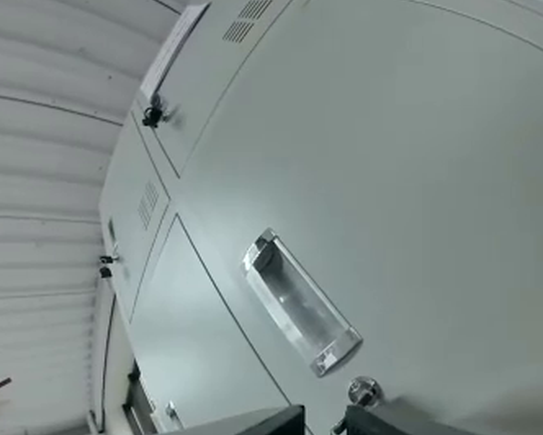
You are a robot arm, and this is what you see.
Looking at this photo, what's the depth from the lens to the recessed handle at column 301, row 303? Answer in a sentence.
The recessed handle at column 301, row 303 sits about 159 mm away.
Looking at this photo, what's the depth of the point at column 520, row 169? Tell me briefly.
The point at column 520, row 169 sits about 88 mm away.
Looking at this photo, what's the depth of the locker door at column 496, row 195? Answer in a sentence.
The locker door at column 496, row 195 sits about 94 mm away.
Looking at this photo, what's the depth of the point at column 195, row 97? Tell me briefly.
The point at column 195, row 97 sits about 338 mm away.
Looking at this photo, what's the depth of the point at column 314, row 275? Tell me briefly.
The point at column 314, row 275 sits about 157 mm away.
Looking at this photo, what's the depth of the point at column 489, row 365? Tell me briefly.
The point at column 489, row 365 sits about 75 mm away.
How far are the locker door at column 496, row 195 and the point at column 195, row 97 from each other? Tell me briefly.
About 353 mm, straight-line.
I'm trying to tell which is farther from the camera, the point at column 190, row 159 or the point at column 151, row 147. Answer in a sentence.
The point at column 151, row 147 is the more distant one.
